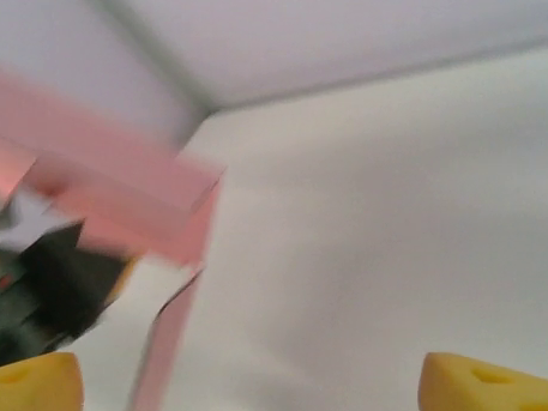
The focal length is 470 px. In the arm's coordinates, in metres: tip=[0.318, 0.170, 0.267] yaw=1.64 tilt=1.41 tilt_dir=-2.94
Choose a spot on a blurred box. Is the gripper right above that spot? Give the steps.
Blurred box: at (92, 185)
Where the gripper would land: below the picture
Offset right in the picture: about -0.071 m
Offset up in the picture: about 0.102 m
Picture right, in the arm's axes = (cos(yaw), sin(yaw)) = (cos(1.64), sin(1.64)) = (-0.069, 0.998)
Picture up, in the arm's axes = (-sin(yaw), cos(yaw)) = (-0.998, -0.069)
Move = offset right * picture right + offset up * picture up = -0.071 * (-0.069, 0.998) + 0.102 * (-0.998, -0.069) = (-0.097, -0.078) m
Target = tip + move = (0.318, 0.170) + (-0.097, -0.078) = (0.221, 0.092) m
Length of the move = sqrt((-0.097)^2 + (-0.078)^2) = 0.124 m
Lined up (within 0.02 m)? 0.124 >= 0.02, so no
